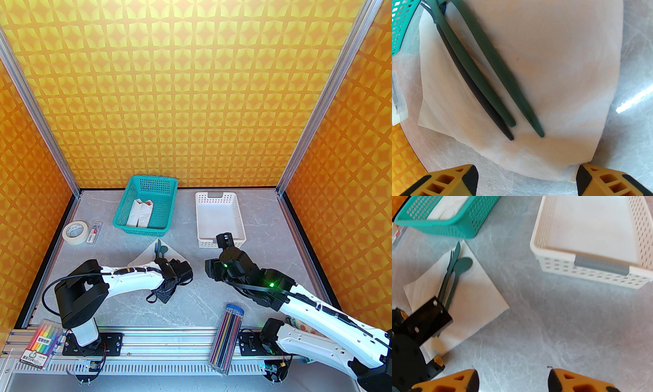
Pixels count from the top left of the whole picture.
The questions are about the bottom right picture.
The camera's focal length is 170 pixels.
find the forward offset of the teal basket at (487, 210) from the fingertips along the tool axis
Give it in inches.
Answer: approximately 14.0in
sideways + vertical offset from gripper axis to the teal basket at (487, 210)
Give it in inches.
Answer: 2.2in left, 2.9in up
